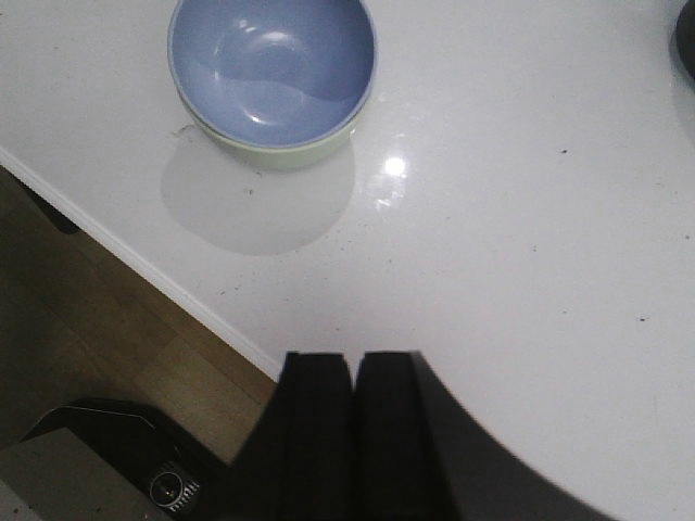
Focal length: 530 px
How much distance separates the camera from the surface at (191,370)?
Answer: 105.7 centimetres, roughly.
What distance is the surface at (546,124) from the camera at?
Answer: About 43.1 centimetres from the camera.
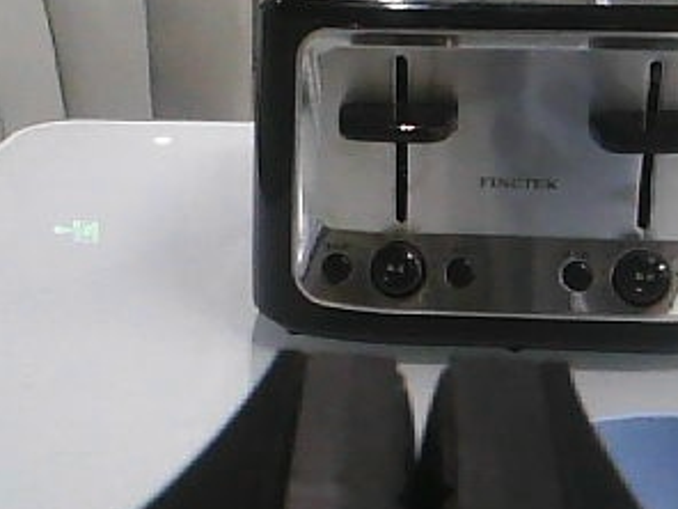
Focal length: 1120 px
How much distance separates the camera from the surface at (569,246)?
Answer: 53.1 centimetres, roughly.
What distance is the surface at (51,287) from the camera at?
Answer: About 64.7 centimetres from the camera.
